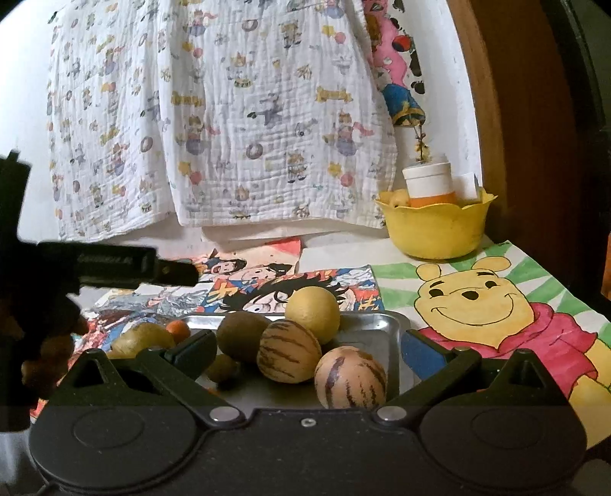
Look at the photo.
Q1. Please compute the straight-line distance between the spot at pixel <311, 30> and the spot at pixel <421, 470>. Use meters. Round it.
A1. 0.63 meters

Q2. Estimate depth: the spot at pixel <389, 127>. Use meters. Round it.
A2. 0.49 meters

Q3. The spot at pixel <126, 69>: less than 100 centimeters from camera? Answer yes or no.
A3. Yes

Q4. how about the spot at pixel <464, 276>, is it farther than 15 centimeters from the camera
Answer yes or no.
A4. Yes

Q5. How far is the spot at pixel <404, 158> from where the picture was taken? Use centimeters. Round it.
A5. 52 centimeters

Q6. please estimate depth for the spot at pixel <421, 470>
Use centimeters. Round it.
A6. 4 centimeters

